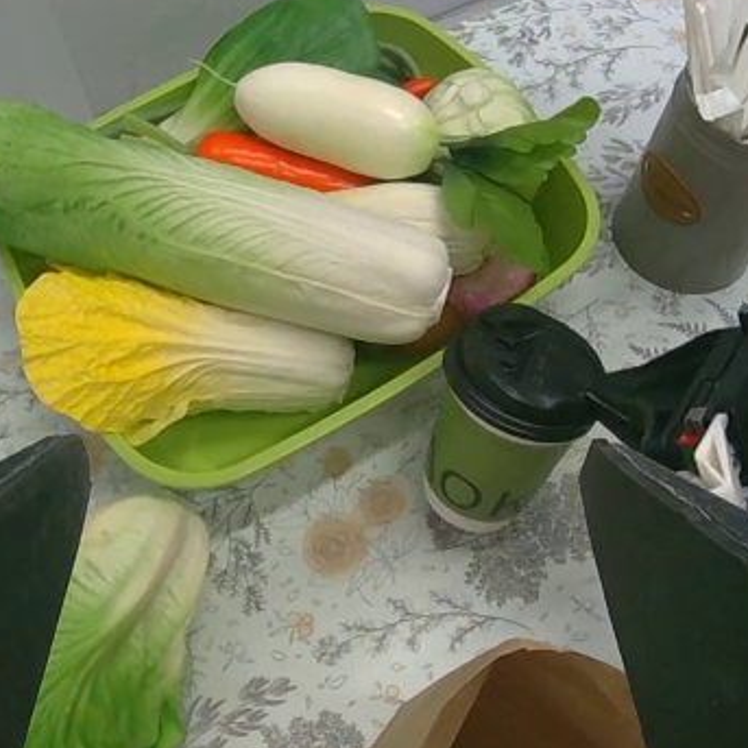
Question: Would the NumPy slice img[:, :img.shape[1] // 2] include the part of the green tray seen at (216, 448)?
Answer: Yes

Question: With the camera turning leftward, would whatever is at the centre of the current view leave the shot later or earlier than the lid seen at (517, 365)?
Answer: Later

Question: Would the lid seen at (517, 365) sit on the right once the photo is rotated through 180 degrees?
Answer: No

